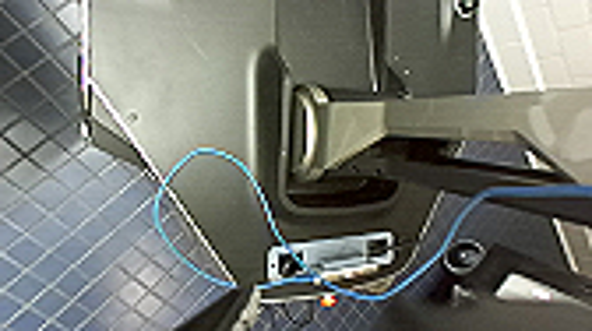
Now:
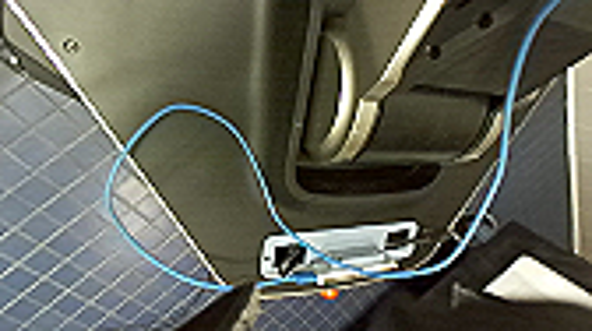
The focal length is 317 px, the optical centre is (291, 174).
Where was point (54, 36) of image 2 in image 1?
[123, 112]
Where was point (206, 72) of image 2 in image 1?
[218, 126]
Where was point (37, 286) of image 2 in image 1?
out of view
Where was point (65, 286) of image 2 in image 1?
out of view
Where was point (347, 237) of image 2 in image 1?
[335, 247]
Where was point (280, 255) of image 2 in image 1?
[282, 261]
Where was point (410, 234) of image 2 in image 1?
[388, 242]
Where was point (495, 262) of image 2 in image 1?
[488, 283]
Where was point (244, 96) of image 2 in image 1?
[245, 140]
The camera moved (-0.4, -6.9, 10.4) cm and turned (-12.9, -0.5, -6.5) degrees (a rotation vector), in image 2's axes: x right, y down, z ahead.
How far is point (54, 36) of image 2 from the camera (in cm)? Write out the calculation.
Same point in image 1: (123, 112)
Lens distortion: small
Without the rotation = (123, 112) rotated by (12.9, 0.5, 6.5) degrees = (126, 13)
Parallax in x = 126 − 54 = 72 px
Pixels from centre = 126 − 291 = -165 px
Depth = (focal length × move right − pixels from centre × move ahead) / parallax = (317 × (-0.4) − (-165) × 10.4) / 72 = (-126.8 − (-1716)) / 72 = 1589.2 / 72 = 22.1 cm
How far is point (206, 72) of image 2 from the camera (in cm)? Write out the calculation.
Same point in image 1: (218, 126)
Lens distortion: small
Without the rotation = (218, 126) rotated by (12.9, 0.5, 6.5) degrees = (227, 41)
Parallax in y = 41 − 72 = -31 px
Pixels from centre = 41 − 174 = -133 px
Depth = (focal length × move down − pixels from centre × move ahead) / parallax = (317 × (-6.9) − (-133) × 10.4) / (-31) = (-2187.3 − (-1383.2)) / (-31) = -804.1 / (-31) = 25.9 cm
